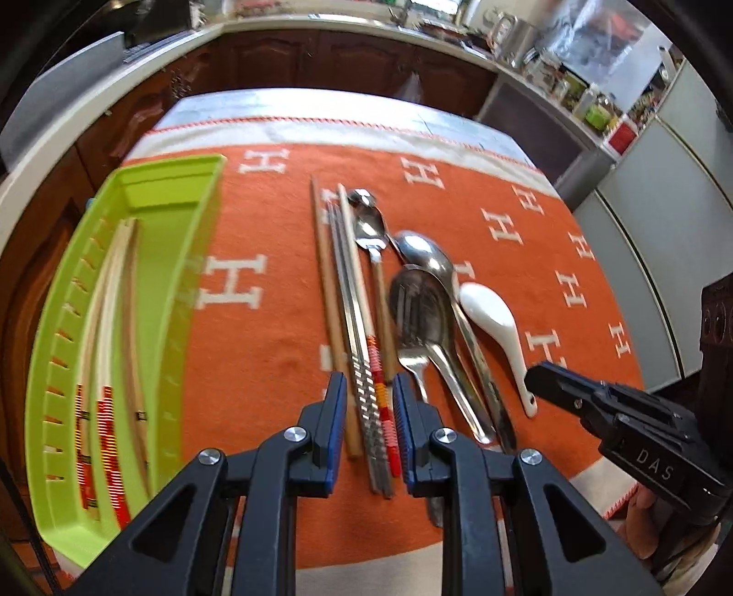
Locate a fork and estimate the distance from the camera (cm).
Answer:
(415, 367), 18.3 cm

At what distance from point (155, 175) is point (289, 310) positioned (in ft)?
0.575

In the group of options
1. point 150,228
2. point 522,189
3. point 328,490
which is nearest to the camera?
point 328,490

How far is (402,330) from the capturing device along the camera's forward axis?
18.8 cm

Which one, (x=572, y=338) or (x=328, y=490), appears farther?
(x=572, y=338)

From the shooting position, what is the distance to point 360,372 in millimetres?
173

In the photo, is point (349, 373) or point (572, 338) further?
point (572, 338)

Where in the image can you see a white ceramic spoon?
(495, 321)

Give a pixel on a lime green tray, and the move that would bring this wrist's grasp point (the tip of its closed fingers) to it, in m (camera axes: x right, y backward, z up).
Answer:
(183, 257), offset (-0.102, -0.002, 0.065)

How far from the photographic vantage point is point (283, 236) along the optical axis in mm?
210

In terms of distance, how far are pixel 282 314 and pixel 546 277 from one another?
270 mm

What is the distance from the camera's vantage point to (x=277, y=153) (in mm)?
259

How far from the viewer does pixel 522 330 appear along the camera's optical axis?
0.221m

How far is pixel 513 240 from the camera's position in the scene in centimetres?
27.6

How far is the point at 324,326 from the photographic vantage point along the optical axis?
0.607 feet

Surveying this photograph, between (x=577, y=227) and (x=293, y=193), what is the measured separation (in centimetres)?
43.2

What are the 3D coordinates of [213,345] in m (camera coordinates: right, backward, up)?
(-0.097, -0.161, -0.022)

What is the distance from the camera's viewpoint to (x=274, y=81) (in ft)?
2.471

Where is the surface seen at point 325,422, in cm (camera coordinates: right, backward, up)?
(-1.2, -8.5, -3.6)

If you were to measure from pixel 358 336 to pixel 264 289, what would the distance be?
7.3cm
